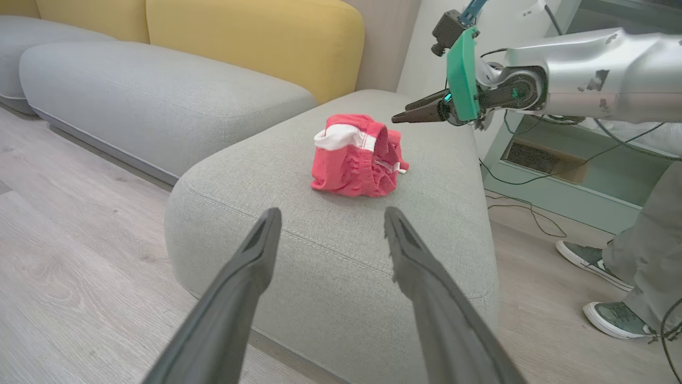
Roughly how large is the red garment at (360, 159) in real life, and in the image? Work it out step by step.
True span: about 11.6 cm
Edge pixels: (358, 195), (363, 115)
Span in pixels = sqrt((363 - 358)^2 + (195 - 115)^2) = 80 px
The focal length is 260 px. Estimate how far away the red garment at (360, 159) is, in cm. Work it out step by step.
Depth = focal length * true span / span in pixels = 260 * 11.6 / 80 = 37.7 cm
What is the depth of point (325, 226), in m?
0.368
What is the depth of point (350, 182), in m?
0.388
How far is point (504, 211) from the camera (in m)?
1.168
